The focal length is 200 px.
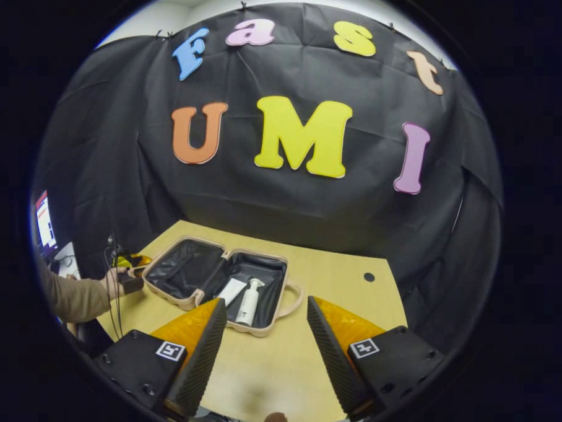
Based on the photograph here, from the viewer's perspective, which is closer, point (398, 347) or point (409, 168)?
point (398, 347)

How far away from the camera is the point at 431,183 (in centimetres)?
68.5

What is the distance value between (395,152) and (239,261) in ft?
2.54

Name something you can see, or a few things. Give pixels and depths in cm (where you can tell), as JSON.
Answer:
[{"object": "white pump bottle", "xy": [247, 302], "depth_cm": 53.6}, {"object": "lit screen", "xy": [43, 222]}, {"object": "beige suitcase", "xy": [192, 300], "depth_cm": 50.4}, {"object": "sleeve", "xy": [71, 297]}]

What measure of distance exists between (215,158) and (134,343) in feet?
2.93

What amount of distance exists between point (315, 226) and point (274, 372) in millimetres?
662

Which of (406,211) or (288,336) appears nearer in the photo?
(288,336)

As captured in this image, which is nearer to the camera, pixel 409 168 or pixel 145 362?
pixel 145 362

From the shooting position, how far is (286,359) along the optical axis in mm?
402

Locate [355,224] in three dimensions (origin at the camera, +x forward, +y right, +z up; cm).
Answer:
(83.2, 32.1, -5.6)

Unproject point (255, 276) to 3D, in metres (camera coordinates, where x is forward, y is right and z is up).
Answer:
(0.689, -0.087, -0.264)

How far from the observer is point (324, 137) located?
0.71 meters

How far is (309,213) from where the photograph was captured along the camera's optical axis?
0.85m

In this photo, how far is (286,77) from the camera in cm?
64.2

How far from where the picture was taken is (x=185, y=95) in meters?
0.76

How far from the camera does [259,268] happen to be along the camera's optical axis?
28.96 inches

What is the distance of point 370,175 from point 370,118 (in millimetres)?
255

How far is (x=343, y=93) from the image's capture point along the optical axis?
0.62 m
